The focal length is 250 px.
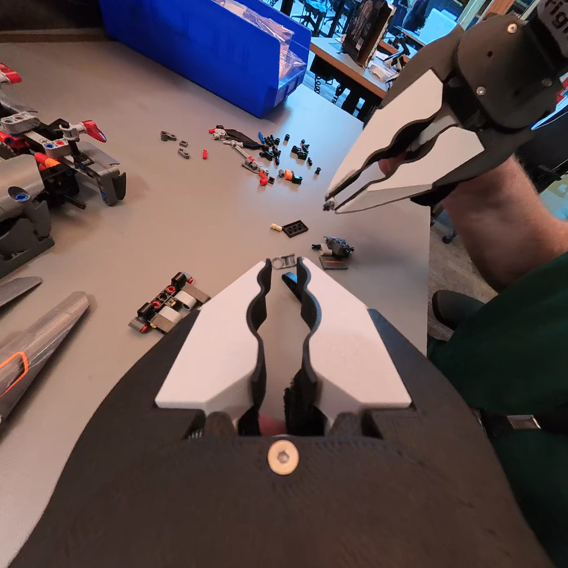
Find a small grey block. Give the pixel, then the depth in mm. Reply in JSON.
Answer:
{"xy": [336, 247], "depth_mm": 270}

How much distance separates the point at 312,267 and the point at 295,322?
0.103 metres

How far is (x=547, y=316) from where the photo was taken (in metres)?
0.208

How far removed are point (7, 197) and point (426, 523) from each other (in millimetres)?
226

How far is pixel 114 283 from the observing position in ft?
0.584

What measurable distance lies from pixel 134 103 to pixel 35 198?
0.703ft

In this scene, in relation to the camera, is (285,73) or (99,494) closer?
(99,494)

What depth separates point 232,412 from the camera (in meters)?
0.069

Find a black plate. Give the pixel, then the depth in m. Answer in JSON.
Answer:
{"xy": [295, 228], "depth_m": 0.281}

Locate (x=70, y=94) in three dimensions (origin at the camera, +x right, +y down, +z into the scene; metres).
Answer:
(-0.239, -0.212, 0.279)

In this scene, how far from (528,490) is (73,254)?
1.161 ft

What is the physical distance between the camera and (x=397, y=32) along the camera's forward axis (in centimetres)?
404.0

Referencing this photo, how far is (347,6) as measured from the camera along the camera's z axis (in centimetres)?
439.7

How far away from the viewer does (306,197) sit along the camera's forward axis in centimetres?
33.2

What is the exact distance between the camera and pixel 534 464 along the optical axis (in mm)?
165

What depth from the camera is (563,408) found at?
0.554 feet

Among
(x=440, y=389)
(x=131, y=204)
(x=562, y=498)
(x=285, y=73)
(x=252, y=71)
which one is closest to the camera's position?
(x=440, y=389)

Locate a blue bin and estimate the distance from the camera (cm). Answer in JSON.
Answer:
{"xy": [207, 47], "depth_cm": 36.0}

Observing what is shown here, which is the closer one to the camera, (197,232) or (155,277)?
(155,277)

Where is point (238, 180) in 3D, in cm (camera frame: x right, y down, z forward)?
(-5.6, -12.6, 30.1)
